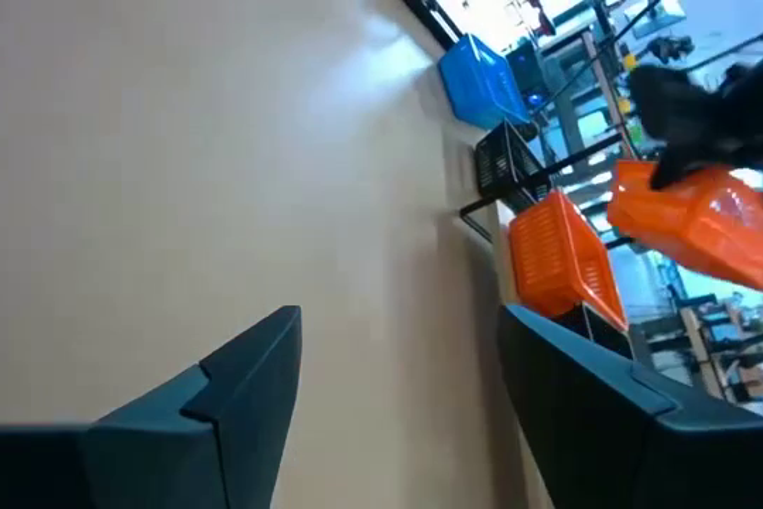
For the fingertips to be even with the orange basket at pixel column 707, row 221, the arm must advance 230 mm.
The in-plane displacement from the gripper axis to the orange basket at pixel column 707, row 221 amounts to 239 mm to the right and 39 mm down.
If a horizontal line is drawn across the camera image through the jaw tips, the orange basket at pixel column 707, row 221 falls above it.
